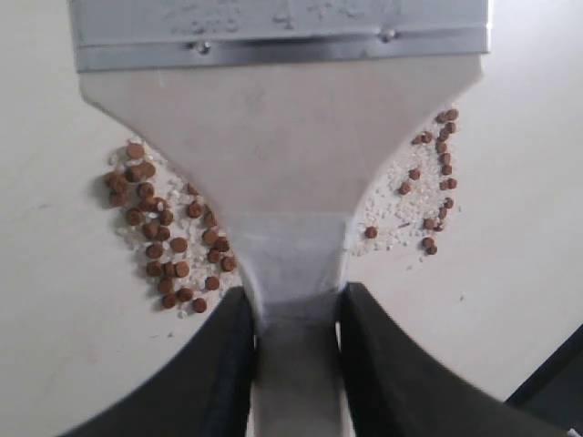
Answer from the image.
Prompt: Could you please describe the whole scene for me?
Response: A dark two-fingered gripper holds a wide tool with a pale, translucent handle and a riveted metal band at the top. Beneath it, small brown pieces and tiny pale granules are scattered on a whitish surface, on both sides of the tool.

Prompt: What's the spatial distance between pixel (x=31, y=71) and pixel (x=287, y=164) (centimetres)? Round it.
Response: 13

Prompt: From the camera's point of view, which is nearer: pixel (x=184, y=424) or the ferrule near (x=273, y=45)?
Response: pixel (x=184, y=424)

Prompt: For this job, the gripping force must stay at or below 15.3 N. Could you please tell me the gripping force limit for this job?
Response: 15.3 N

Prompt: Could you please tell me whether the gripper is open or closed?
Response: The gripper is closed around the handle of a tool.

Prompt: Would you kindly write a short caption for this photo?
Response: A gripper holds a wide tool above scattered brown pieces and pale granules.

